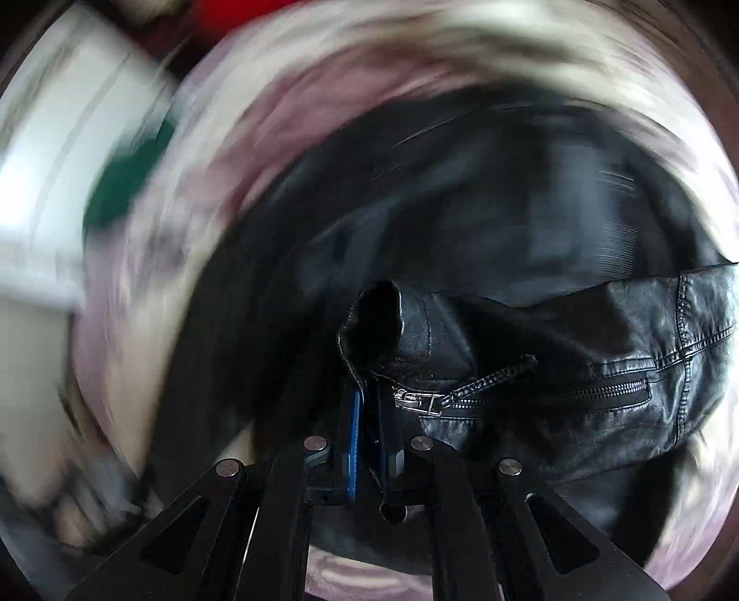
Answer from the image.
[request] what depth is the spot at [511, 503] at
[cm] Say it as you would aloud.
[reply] Five centimetres
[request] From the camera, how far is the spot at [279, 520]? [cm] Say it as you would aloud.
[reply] Five centimetres
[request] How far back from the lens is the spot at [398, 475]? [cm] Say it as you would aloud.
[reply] Seven centimetres
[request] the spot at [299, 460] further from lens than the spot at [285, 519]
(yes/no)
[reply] Yes
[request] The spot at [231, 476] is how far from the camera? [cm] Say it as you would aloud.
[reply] Six centimetres
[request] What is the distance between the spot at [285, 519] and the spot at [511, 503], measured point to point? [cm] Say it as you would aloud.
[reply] Five centimetres
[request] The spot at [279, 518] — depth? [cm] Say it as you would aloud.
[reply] Five centimetres
